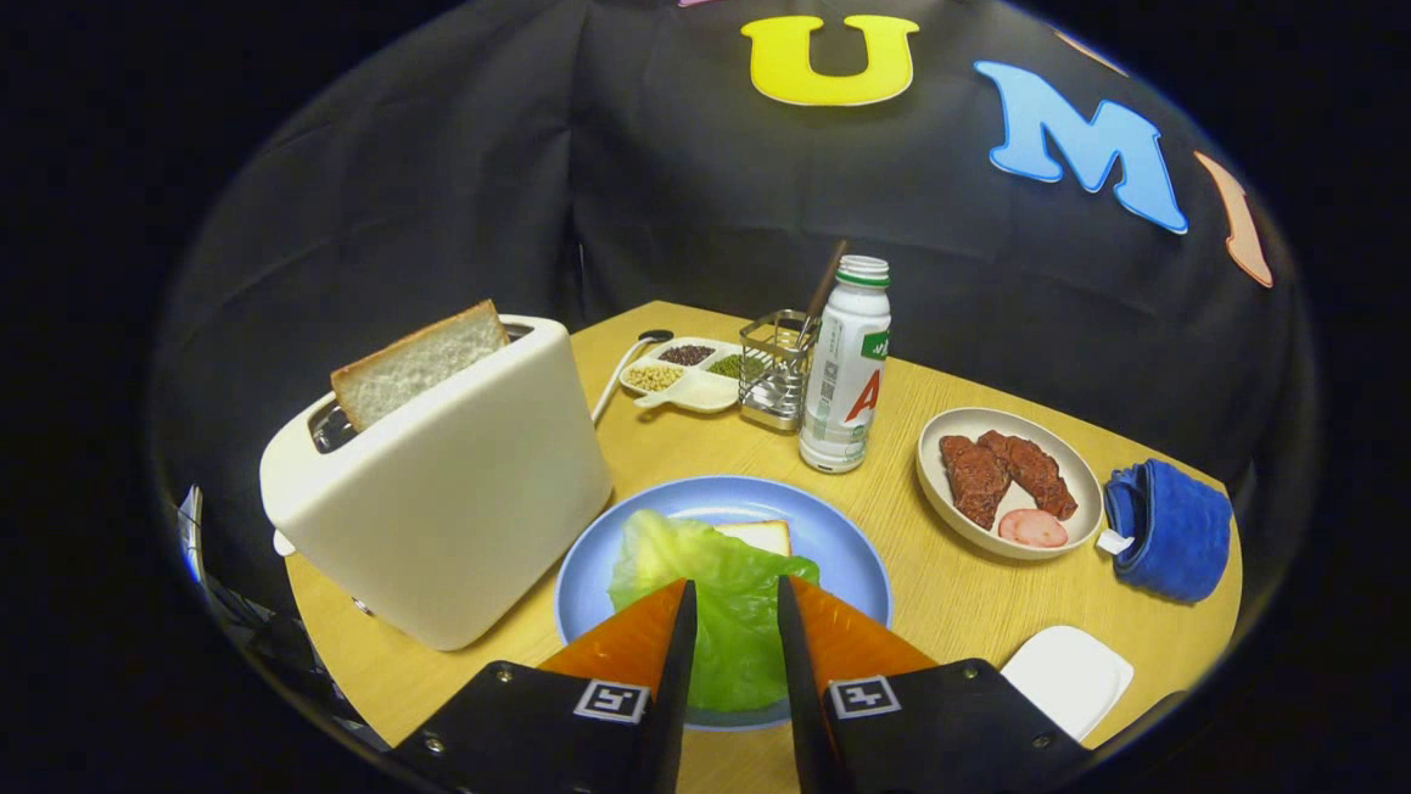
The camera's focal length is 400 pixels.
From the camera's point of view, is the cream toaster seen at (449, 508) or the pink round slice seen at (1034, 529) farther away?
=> Comparing how far the pink round slice seen at (1034, 529) and the cream toaster seen at (449, 508) are from the camera, the farther is the pink round slice.
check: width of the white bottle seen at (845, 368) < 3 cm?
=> No.
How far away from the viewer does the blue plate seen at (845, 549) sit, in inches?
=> The z-distance from the camera to the blue plate seen at (845, 549) is 10.2 in.
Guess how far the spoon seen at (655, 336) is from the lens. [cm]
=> The z-distance from the camera to the spoon seen at (655, 336) is 62.1 cm.
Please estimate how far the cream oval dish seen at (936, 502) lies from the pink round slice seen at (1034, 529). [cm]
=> A straight line from the cream oval dish seen at (936, 502) to the pink round slice seen at (1034, 529) would be 10.1 cm long.
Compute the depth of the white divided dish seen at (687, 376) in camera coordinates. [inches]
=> In this image, the depth of the white divided dish seen at (687, 376) is roughly 19.1 in.
